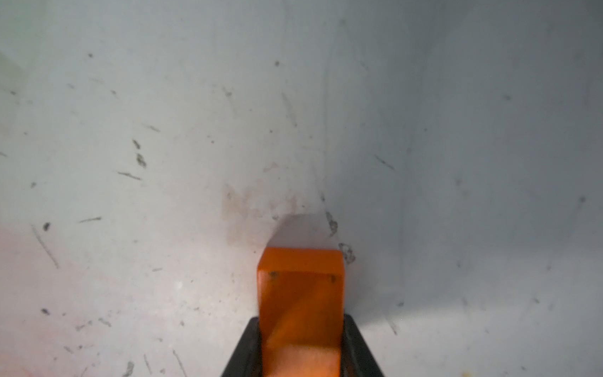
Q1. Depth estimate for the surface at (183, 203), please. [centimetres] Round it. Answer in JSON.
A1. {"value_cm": 9}

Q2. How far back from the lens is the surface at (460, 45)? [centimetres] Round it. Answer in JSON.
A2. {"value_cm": 7}

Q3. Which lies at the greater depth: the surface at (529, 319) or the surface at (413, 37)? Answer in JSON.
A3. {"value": "surface at (529, 319)"}

